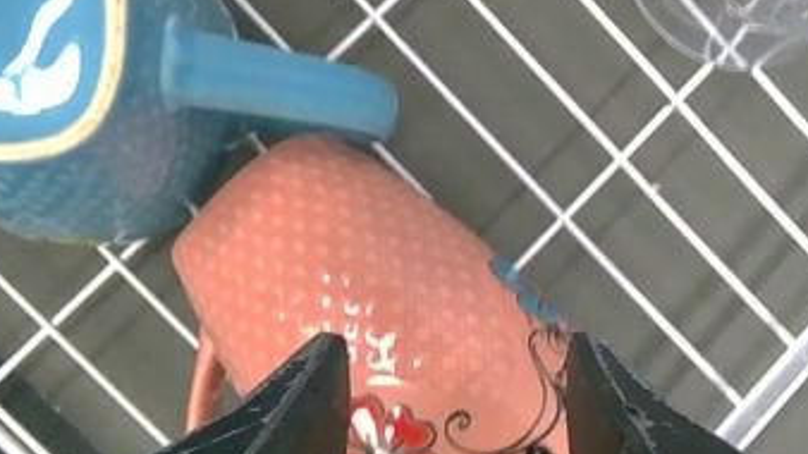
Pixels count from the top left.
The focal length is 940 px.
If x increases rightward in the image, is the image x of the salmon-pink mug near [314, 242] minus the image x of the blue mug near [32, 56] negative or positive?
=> positive
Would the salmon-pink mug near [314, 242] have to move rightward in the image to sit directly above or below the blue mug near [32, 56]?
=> no
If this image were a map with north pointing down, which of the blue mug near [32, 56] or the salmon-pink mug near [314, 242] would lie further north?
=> the salmon-pink mug
